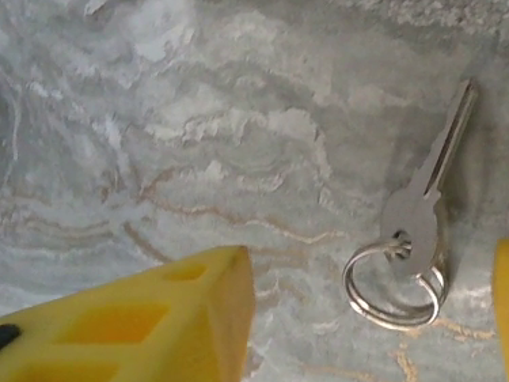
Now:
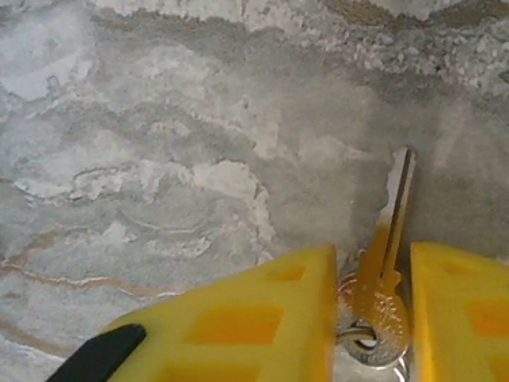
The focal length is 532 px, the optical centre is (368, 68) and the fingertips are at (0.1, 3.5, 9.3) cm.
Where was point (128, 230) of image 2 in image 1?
[223, 167]
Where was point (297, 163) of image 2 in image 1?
[347, 109]
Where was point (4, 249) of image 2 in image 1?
[140, 181]
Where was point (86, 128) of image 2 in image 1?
[191, 83]
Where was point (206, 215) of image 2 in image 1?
[279, 155]
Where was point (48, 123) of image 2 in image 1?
[166, 80]
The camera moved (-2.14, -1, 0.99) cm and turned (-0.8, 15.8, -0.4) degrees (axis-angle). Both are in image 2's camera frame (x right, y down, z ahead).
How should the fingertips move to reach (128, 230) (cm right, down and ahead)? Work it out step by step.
Same point in image 1: (223, 167)
Lens distortion: small
Corrected for the turn = (223, 167) rotated by (0.8, -15.8, 0.4) degrees = (48, 170)
Disparity in x = 48 - 128 = -80 px
Pixels from centre = 48 - 368 = -320 px
Depth = (focal length * move right - pixels from centre * move ahead) / disparity = (532 * (-2.14) - (-320) * 0.99) / (-80) = (-1138.48 - (-316.8)) / (-80) = -821.68 / (-80) = 10.3 cm
Right of the camera = (x - centre x) * depth / focal length = (128 - 368) * 10.3 / 532 = -4.6 cm
Down from the camera = (y - centre y) * depth / focal length = (230 - 68) * 10.3 / 532 = 3.1 cm
Offset = (right, down, depth) - fingertips = (-4.6, 3.1, 10.3) - (0.1, 3.5, 9.3) = (-4.7, -0.4, 1.0) cm
Between the fingers? maybe
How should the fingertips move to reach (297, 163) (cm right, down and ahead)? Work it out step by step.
Same point in image 1: (347, 109)
Lens distortion: small
Corrected for the turn = (347, 109) rotated by (0.8, -15.8, 0.4) degrees = (194, 103)
Disparity in x = 194 - 297 = -103 px
Pixels from centre = 194 - 368 = -174 px
Depth = (focal length * move right - pixels from centre * move ahead) / disparity = (532 * (-2.14) - (-174) * 0.99) / (-103) = (-1138.48 - (-172.26)) / (-103) = -966.22 / (-103) = 9.4 cm
Right of the camera = (x - centre x) * depth / focal length = (297 - 368) * 9.4 / 532 = -1.3 cm
Down from the camera = (y - centre y) * depth / focal length = (163 - 68) * 9.4 / 532 = 1.7 cm
Offset = (right, down, depth) - fingertips = (-1.3, 1.7, 9.4) - (0.1, 3.5, 9.3) = (-1.4, -1.8, 0.1) cm
Between the fingers? maybe
